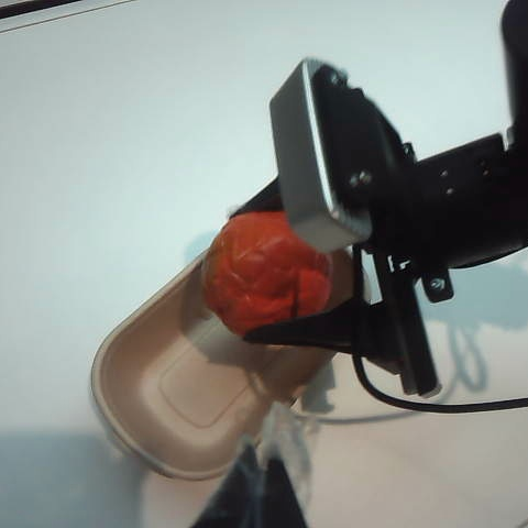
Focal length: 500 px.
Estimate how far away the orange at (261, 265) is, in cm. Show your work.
Physical span ≈ 6.1 cm
Opposite edges: (246, 214), (279, 321)
Span in the image = sqrt((279 - 246)^2 + (321 - 214)^2) = 112 px
Depth = focal length * physical span / span in the image = 500 * 6.1 / 112 = 27.2 cm
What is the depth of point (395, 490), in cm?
34.8
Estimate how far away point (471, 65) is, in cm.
51.1
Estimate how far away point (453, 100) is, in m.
0.490
